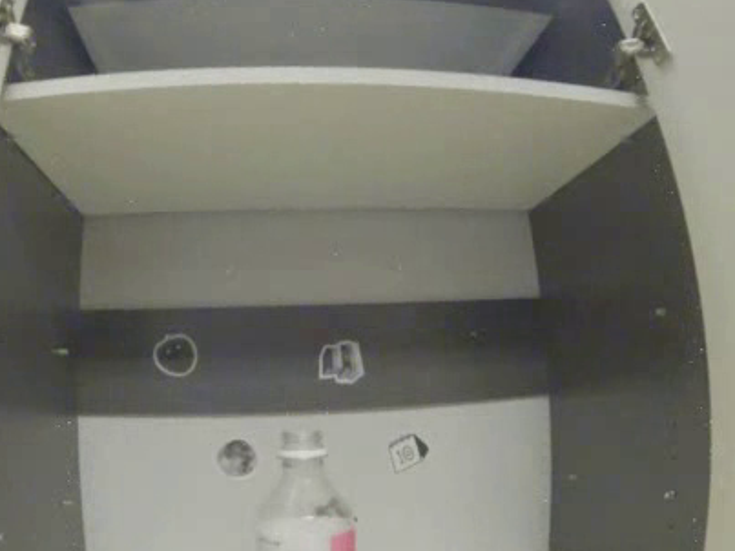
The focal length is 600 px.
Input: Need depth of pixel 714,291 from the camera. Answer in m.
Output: 0.366 metres
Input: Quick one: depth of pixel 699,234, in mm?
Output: 382 millimetres
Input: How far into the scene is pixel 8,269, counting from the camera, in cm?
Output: 37.3 centimetres
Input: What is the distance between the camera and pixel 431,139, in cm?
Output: 48.3 centimetres
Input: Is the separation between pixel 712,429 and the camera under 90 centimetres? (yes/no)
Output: yes
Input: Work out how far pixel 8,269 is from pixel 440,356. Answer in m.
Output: 0.438 metres
